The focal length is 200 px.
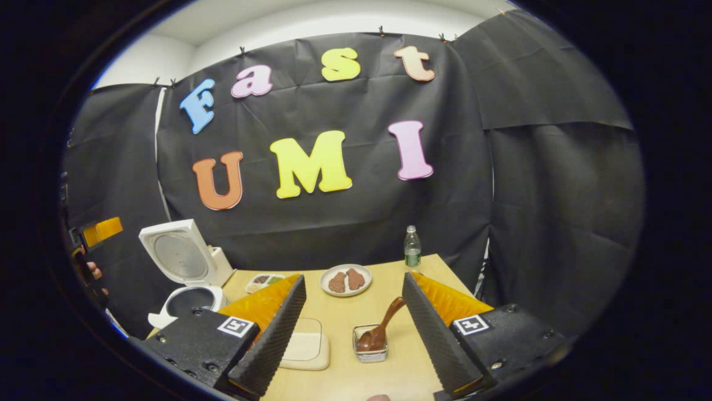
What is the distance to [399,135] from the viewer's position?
870 millimetres

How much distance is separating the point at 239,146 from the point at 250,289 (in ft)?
2.473

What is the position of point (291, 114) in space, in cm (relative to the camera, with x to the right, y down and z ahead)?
(-30.7, -47.2, 83.3)

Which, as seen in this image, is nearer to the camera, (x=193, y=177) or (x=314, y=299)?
(x=314, y=299)

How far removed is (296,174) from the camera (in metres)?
0.875

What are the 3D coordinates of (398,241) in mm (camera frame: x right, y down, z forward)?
(206, 223, 917)

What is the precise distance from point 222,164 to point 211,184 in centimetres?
13.2

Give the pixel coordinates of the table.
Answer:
(350,379)

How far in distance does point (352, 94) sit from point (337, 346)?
44.66 inches

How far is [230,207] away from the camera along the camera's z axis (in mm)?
845

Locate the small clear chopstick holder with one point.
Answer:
(369, 355)

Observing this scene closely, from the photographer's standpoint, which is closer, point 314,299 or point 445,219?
point 314,299

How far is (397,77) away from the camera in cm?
84.3

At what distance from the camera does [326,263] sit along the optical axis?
0.910 m

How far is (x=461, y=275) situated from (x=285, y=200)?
1.076 m

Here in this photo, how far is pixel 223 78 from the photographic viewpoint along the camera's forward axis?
72.4cm

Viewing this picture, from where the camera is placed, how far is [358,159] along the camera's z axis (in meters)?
0.880

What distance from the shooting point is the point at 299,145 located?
0.858m
